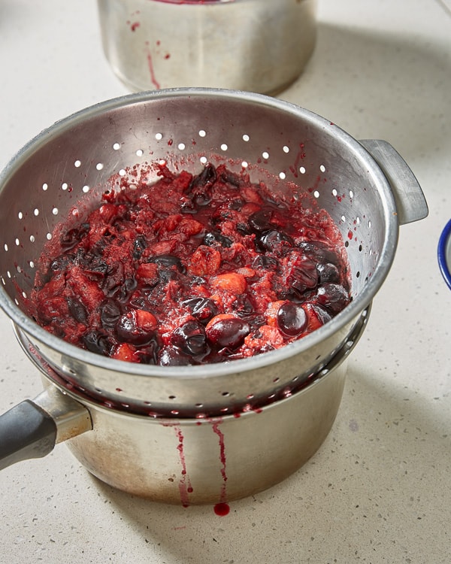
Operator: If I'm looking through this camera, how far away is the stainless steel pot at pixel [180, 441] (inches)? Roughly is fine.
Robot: 26 inches
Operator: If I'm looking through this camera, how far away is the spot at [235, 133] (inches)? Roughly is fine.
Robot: 32 inches
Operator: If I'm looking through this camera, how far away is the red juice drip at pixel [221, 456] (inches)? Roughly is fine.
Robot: 27 inches
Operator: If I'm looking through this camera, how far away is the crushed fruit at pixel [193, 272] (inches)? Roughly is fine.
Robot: 31 inches
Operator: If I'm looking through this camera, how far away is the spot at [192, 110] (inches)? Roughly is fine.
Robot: 31 inches
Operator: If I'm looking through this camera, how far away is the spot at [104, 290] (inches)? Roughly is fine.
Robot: 31 inches
